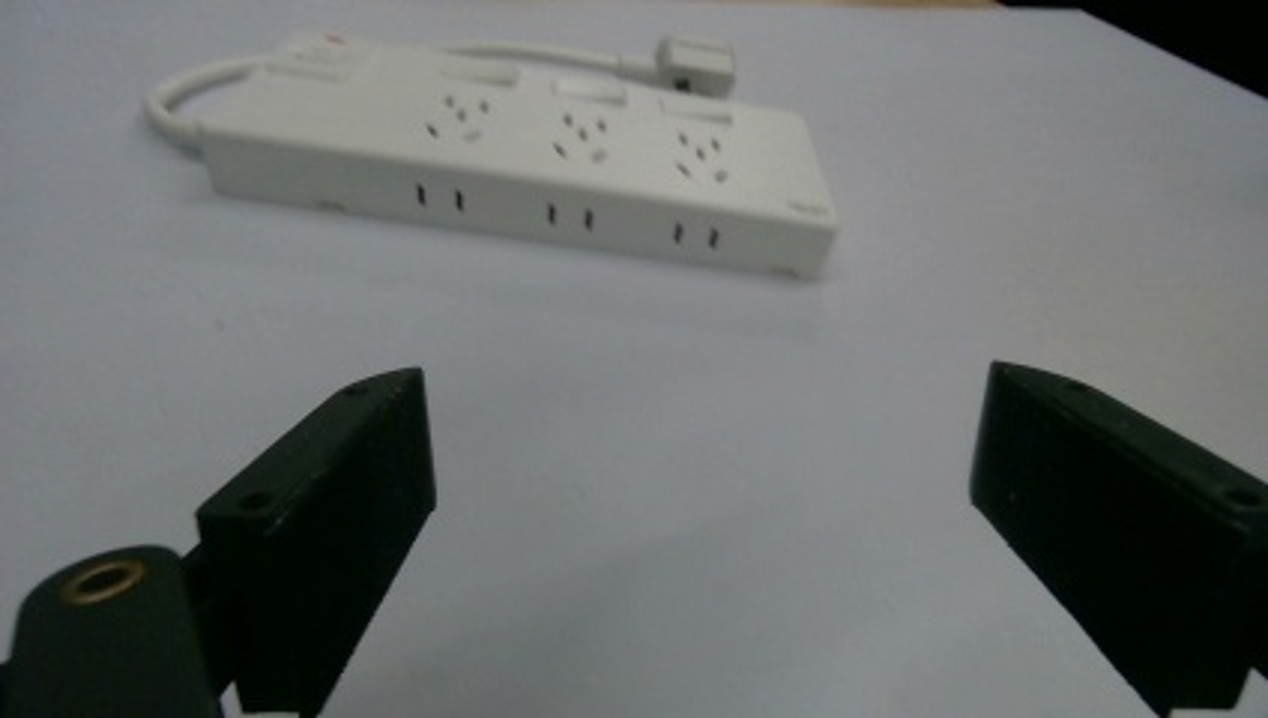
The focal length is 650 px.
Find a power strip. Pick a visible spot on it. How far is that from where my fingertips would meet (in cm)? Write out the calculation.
Where the fingertips would meet: at (689, 402), depth ≈ 11.4 cm
Power strip: at (411, 133), depth ≈ 21.7 cm
Forward = object depth - fingertip depth = 21.7 - 11.4 = 10.3 cm
Right of the fingertips ≈ -8.5 cm
Down from the fingertips ≈ -8.3 cm
Total distance = √(forward² + right² + down²) = √(10.3² + (-8.5)² + (-8.3)²) = 15.7 cm
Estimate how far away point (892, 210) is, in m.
0.28
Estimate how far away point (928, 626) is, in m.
0.15
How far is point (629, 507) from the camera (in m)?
0.16
